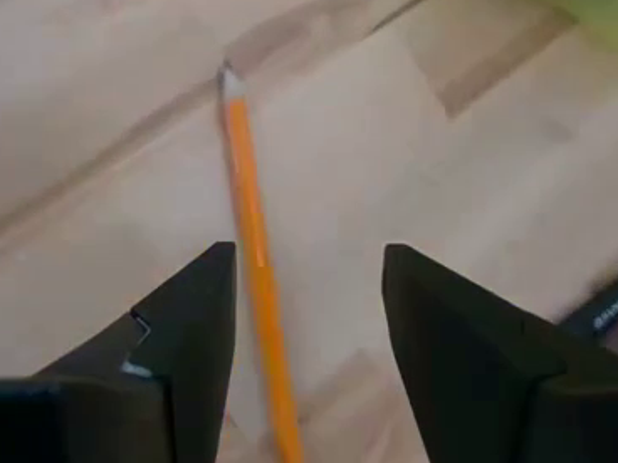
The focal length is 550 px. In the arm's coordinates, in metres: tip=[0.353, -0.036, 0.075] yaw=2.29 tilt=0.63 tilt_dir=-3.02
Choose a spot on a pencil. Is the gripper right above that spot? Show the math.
Pencil: at (254, 234)
Spot straight below the gripper: (211, 264)
Error right in the picture: about 0.014 m
Error up in the picture: about 0.009 m
Picture right, in the arm's axes = (cos(yaw), sin(yaw)) = (cos(2.29), sin(2.29)) = (-0.659, 0.752)
Picture up, in the arm's axes = (-sin(yaw), cos(yaw)) = (-0.752, -0.659)
Move = error right * picture right + error up * picture up = 0.014 * (-0.659, 0.752) + 0.009 * (-0.752, -0.659) = (-0.016, 0.005) m
Goal = tip + move = (0.353, -0.036) + (-0.016, 0.005) = (0.337, -0.031) m
Distance to move = sqrt((-0.016)^2 + 0.005^2) = 0.017 m
Lined up (within 0.02 m)? 0.017 < 0.02, so yes
